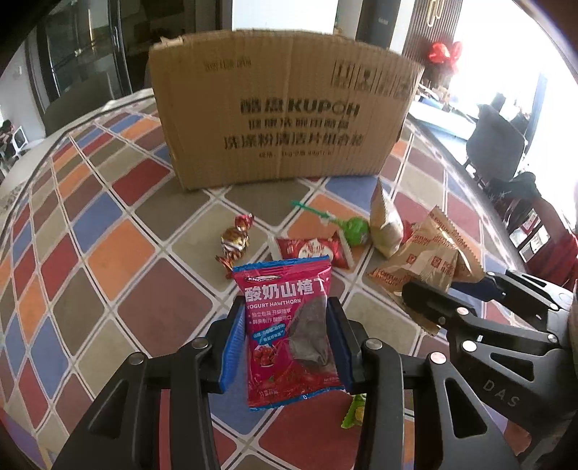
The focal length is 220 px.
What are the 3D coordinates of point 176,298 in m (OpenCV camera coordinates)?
(-0.086, 0.041, 0.156)

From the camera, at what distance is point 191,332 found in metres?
0.14

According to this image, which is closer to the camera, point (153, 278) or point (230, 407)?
point (230, 407)

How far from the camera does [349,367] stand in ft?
0.23

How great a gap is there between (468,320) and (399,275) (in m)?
0.06

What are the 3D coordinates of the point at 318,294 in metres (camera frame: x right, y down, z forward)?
(0.017, 0.026, 0.116)

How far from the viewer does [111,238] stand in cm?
17.7

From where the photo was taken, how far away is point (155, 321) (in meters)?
0.14

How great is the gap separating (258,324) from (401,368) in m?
0.07

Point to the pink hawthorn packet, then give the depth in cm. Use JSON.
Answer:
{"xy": [289, 325], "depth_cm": 10.8}

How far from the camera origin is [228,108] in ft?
0.48

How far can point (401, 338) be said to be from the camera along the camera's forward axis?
15.2 cm

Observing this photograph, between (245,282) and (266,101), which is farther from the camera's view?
(266,101)

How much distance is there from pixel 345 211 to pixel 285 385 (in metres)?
0.17

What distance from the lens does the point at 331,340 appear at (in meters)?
0.10

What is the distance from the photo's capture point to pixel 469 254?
11.7 centimetres

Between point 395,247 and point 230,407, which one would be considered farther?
point 395,247

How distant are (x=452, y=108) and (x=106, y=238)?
317.6 centimetres
